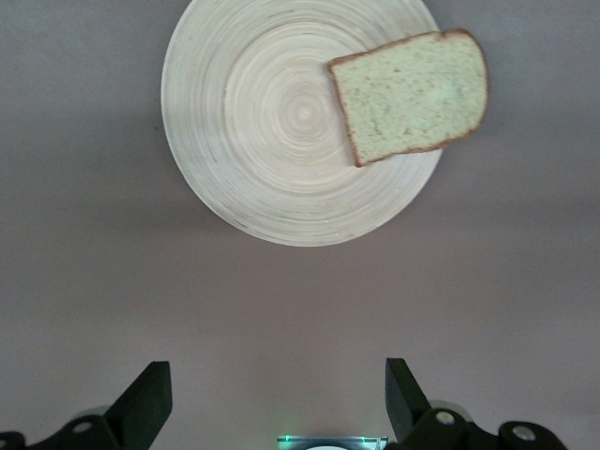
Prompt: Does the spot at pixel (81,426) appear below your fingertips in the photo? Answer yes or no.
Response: Yes

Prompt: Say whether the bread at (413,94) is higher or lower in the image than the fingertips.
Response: Higher

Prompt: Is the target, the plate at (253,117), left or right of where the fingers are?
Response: left

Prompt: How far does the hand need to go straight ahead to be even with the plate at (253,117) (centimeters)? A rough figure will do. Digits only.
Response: 26

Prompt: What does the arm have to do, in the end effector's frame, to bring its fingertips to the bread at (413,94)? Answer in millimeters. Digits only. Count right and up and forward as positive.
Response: [+120, +178, +211]

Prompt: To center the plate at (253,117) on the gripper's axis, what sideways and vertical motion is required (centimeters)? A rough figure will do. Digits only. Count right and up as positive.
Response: [-5, +17]

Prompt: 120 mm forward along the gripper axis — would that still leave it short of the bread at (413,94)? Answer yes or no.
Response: Yes

